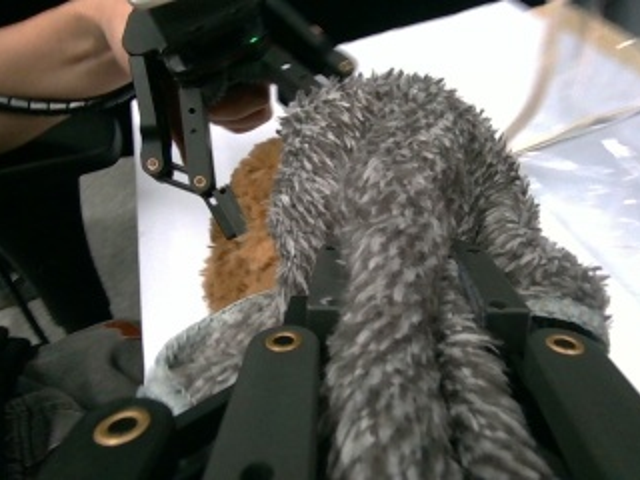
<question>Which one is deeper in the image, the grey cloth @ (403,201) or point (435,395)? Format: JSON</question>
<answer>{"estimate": "grey cloth @ (403,201)"}</answer>
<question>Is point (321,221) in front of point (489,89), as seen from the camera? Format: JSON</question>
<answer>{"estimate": true}</answer>
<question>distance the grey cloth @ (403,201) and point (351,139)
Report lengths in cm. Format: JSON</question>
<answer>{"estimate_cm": 3.4}</answer>
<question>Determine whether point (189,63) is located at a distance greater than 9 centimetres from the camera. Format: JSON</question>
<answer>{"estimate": true}</answer>
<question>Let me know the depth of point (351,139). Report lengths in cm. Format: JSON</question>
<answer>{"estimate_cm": 11.3}</answer>
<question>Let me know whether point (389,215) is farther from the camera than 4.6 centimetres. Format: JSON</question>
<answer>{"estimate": true}</answer>
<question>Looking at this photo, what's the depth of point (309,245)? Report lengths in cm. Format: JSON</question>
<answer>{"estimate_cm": 10.5}</answer>
